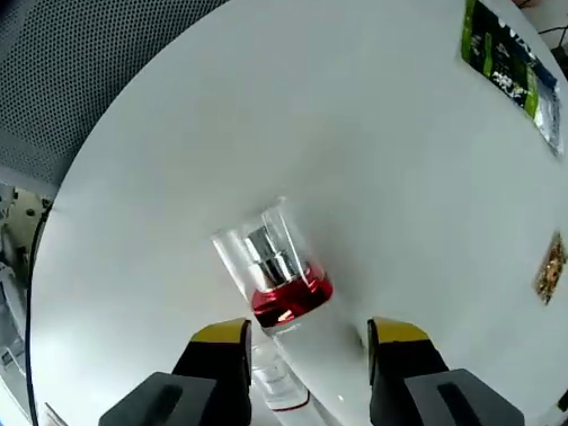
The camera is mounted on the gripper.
pixel (162, 165) distance from pixel (460, 111) (centimeters): 19.6
true distance pixel (464, 320) to pixel (227, 174) (centimeters): 19.6
point-to-point distance pixel (433, 207)–pixel (413, 35) (centimeters): 12.3
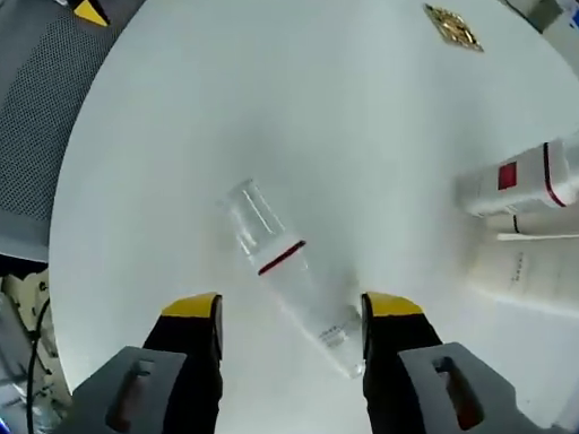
pixel (471, 63) distance from pixel (111, 292) (centimeters): 37.6
true distance pixel (328, 105) to pixel (329, 198) (centimeters): 6.2
point-to-point distance pixel (366, 204)–pixel (365, 269) (centimeters): 4.0
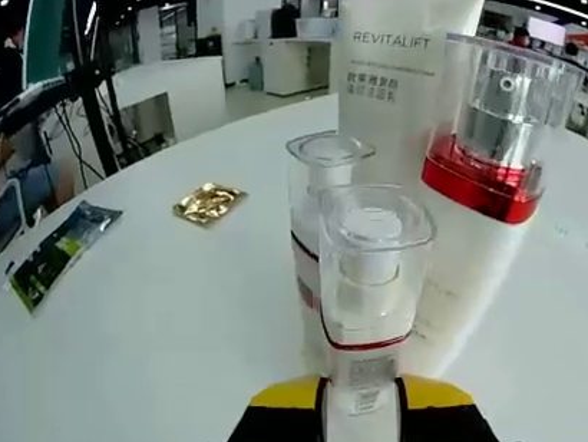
pixel (274, 91) distance from pixel (524, 283) (centimeters): 372.6
true distance pixel (250, 105) to pixel (430, 128) (centimeters): 347.5
point-to-point distance pixel (241, 10)–pixel (319, 35) (centimeters): 157.1
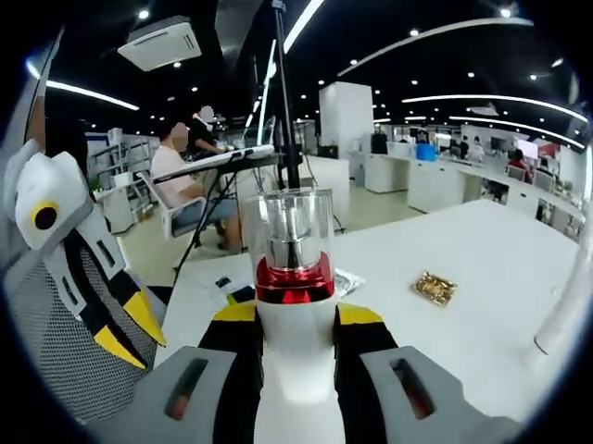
pixel (301, 311) distance from pixel (444, 289) (centimeters): 25.4
true distance pixel (142, 188) to pixel (262, 320) (centimeters): 466.8
point-to-point distance pixel (443, 135)–pixel (341, 154) (centimeters): 321.4
